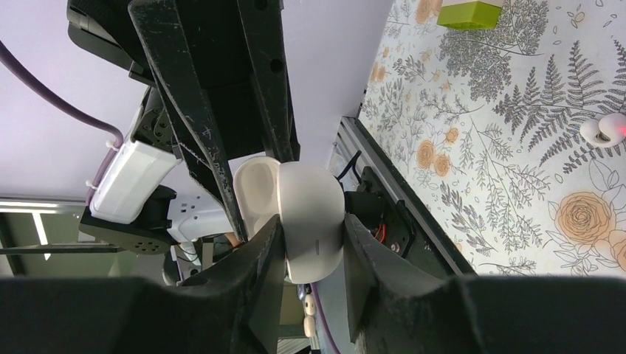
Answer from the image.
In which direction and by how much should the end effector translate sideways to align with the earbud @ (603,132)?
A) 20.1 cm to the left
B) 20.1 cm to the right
B
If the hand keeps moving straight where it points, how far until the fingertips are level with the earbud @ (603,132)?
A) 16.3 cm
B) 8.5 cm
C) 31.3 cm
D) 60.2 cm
B
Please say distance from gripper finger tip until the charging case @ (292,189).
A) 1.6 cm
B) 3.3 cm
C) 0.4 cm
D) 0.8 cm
B
